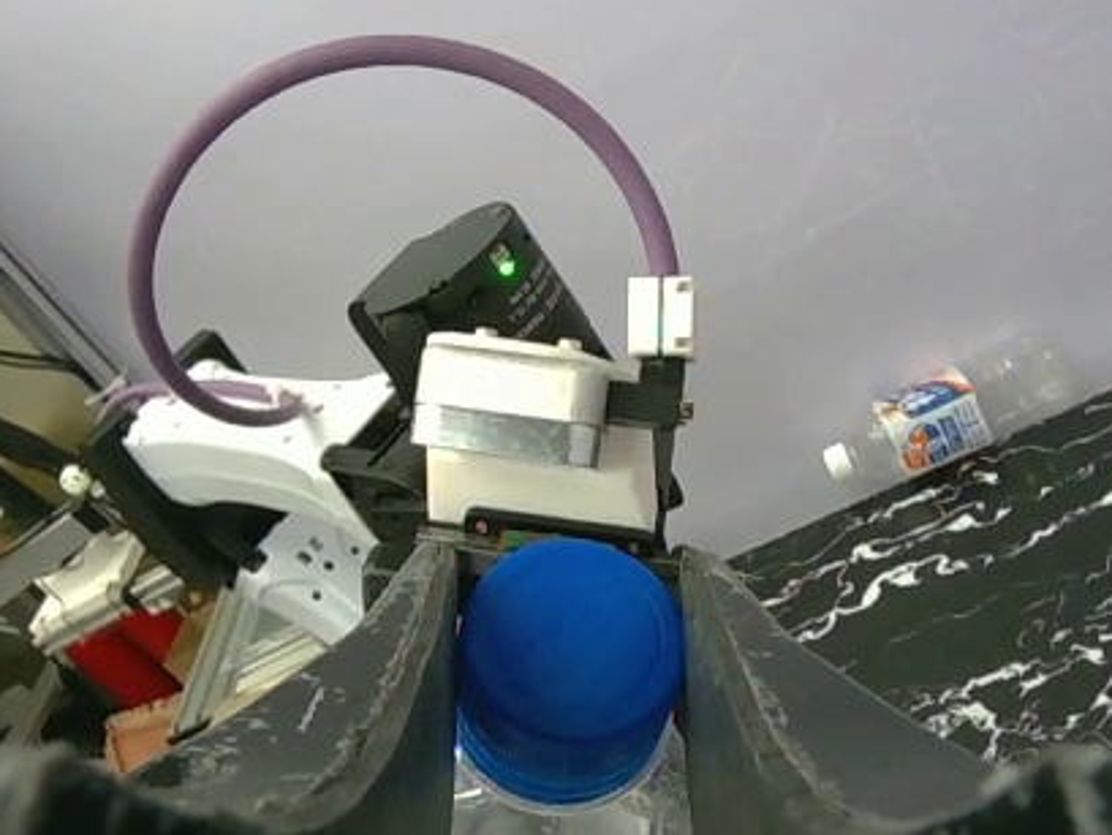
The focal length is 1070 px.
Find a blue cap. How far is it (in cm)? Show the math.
Pixel: (569, 643)
Opposite edges: (570, 539), (570, 801)
Span in the image = 801 - 539 = 262 px
True span: about 3.4 cm
Distance from the camera = focal length * true span / span in the image = 1070 * 3.4 / 262 = 13.9 cm
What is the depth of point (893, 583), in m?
0.782
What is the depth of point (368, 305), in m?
0.327
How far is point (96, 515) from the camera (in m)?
0.850
